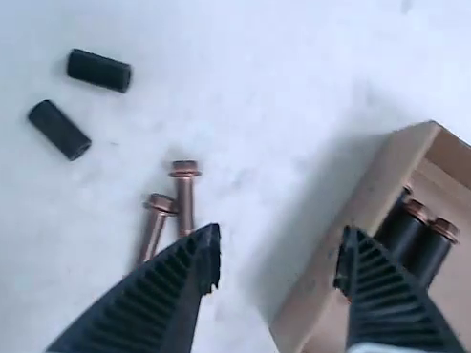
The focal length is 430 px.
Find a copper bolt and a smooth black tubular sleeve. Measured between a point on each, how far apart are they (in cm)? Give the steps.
Copper bolt: at (183, 172), depth ≈ 24.7 cm
Smooth black tubular sleeve: at (50, 120), depth ≈ 23.8 cm
Difference in the image plane ≈ 7.8 cm
Depth difference = 24.7 - 23.8 = 0.9 cm
Straight-line distance = sqrt(difference in the image plane^2 + depth difference^2) = sqrt(7.8^2 + 0.9^2) = 7.9 cm
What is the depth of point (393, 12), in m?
0.280
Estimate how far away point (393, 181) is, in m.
0.229
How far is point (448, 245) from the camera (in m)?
0.262
